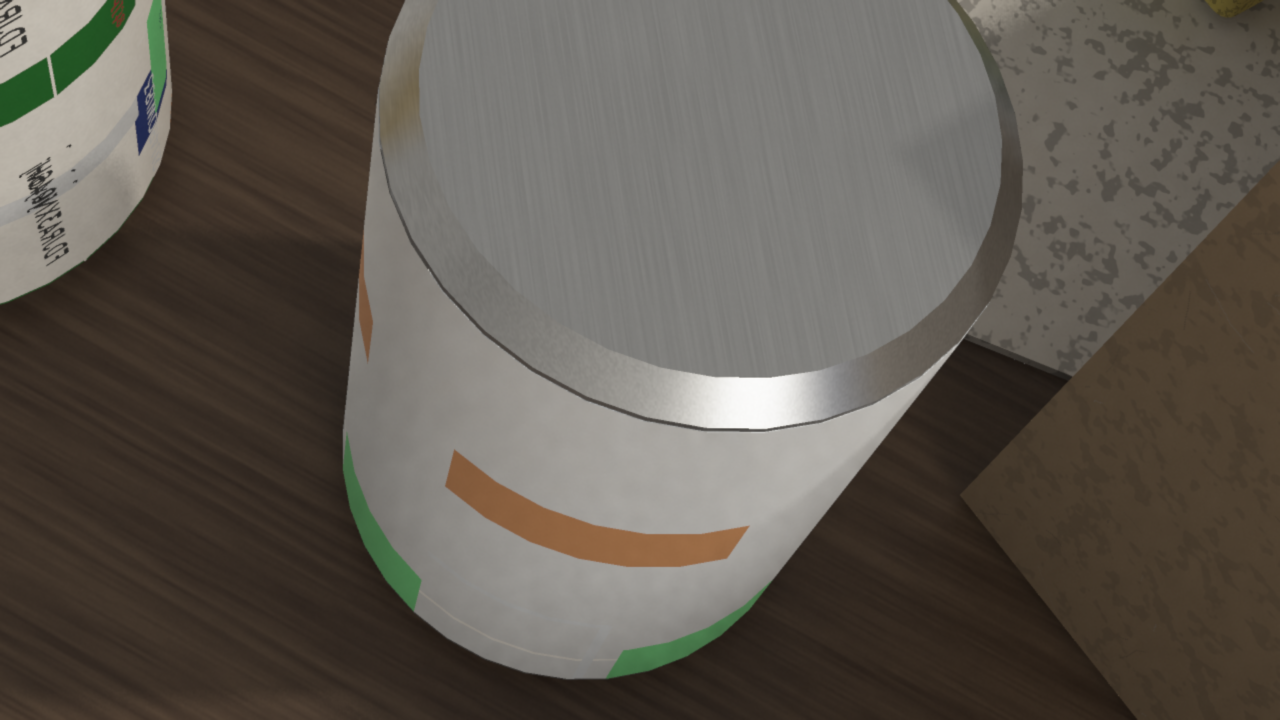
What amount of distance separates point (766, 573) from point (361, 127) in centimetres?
11.4

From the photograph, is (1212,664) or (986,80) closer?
(986,80)

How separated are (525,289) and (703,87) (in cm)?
3.3

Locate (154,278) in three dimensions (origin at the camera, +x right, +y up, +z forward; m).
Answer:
(-0.079, 0.013, 0.309)

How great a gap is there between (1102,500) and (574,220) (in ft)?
0.383

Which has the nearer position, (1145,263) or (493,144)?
(493,144)

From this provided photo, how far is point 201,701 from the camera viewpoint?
282mm

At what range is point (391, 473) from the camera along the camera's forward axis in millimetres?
256

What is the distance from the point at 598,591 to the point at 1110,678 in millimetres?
101

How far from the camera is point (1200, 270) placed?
23.8 cm

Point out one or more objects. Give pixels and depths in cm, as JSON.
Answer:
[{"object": "can", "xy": [653, 300], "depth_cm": 19.9}]

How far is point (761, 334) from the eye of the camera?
0.199 m

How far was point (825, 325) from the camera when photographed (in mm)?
201

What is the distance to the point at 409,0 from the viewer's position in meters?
0.213

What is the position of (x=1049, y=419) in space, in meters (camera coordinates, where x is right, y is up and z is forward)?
(0.061, -0.009, 0.283)

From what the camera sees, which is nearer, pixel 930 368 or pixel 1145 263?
pixel 930 368

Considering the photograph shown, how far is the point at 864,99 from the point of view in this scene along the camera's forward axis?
0.214 m

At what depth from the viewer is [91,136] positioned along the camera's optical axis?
275 mm
